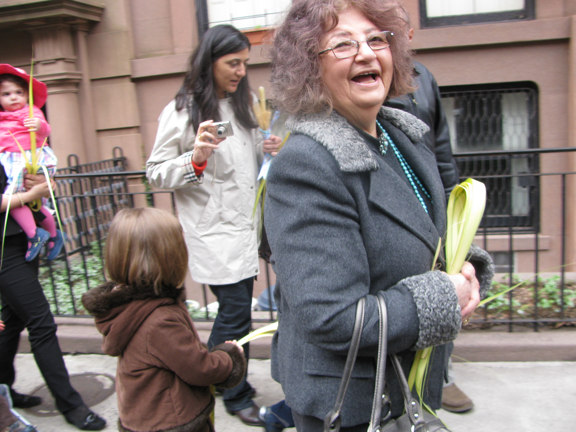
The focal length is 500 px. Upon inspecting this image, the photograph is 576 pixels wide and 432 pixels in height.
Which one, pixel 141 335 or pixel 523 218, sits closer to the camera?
pixel 141 335

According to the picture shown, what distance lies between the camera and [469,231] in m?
1.49

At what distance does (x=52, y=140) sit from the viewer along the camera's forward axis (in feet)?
21.9

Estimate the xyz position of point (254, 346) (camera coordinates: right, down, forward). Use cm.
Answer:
(-25, 97, 375)

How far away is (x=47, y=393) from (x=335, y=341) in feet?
9.81

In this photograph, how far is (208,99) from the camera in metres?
2.76

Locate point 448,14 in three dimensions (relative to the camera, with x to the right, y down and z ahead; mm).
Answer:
(1919, -2405, 5980)

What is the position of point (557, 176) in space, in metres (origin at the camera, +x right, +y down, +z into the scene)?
(3.06, -0.45, 5.68)

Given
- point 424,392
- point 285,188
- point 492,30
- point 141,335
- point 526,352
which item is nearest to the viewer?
point 285,188

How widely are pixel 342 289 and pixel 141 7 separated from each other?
632 cm

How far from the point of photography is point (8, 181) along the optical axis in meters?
2.80

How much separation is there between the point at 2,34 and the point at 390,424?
7693mm

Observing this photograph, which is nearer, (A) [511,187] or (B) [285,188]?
(B) [285,188]

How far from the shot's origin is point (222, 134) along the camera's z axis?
101 inches

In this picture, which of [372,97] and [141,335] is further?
[141,335]

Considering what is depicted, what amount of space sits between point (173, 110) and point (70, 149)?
180 inches

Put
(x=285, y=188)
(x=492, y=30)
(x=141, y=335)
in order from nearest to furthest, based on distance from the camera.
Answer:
(x=285, y=188)
(x=141, y=335)
(x=492, y=30)

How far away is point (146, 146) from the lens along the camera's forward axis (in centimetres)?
678

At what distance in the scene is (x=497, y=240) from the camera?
5812mm

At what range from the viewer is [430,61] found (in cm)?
587

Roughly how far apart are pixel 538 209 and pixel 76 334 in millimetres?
4989

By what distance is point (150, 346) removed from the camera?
6.31 feet

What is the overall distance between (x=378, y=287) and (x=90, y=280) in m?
4.48
